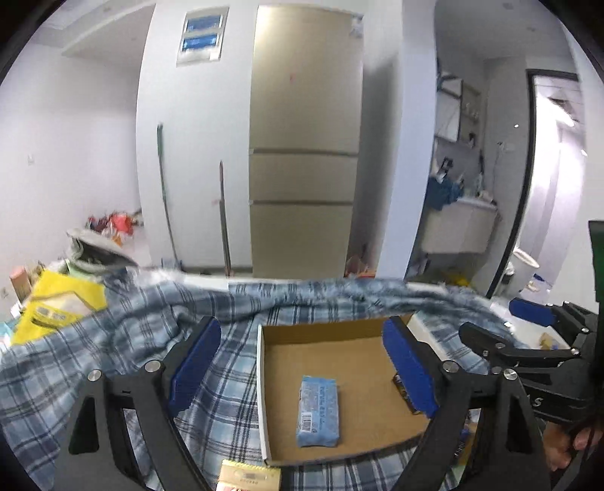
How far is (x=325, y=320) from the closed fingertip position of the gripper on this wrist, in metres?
0.265

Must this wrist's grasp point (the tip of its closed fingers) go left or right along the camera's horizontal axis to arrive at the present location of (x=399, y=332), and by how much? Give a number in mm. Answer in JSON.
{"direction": "right", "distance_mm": 48}

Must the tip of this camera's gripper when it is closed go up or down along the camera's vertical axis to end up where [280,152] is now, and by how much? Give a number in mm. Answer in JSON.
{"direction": "up", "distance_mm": 505}

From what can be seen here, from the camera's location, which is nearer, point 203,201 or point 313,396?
point 313,396

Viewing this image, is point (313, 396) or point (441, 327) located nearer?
point (313, 396)

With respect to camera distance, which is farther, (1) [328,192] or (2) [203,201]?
(2) [203,201]

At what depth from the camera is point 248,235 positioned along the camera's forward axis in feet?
5.425

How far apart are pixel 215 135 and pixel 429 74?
141.5cm

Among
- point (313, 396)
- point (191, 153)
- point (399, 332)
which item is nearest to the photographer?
point (399, 332)

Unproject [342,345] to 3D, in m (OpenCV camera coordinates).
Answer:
(0.060, 0.134, 0.321)

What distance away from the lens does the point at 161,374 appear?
66 millimetres

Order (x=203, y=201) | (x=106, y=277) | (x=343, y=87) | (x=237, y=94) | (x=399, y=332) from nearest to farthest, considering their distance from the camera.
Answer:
1. (x=399, y=332)
2. (x=106, y=277)
3. (x=343, y=87)
4. (x=237, y=94)
5. (x=203, y=201)

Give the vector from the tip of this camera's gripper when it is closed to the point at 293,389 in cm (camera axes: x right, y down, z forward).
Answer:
(-1.0, 13.1, 12.1)

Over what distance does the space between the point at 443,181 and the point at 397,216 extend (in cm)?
42.5

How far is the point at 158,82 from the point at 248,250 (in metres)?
1.488

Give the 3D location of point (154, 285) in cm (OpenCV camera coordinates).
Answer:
(-24.5, 5.1, 33.0)

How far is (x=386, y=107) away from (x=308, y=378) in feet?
4.833

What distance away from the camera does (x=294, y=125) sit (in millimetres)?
943

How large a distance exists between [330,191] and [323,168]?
12.2cm

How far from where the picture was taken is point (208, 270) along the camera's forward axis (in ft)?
5.807

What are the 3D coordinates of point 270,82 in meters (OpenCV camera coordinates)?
(-0.141, -0.778, 0.827)

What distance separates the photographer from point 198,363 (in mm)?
84

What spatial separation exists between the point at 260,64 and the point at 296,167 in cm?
54.9

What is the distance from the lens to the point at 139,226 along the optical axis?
2627 millimetres

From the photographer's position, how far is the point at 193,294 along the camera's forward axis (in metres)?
0.328

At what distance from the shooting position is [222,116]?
1279 millimetres

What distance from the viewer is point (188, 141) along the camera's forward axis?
1.320 metres
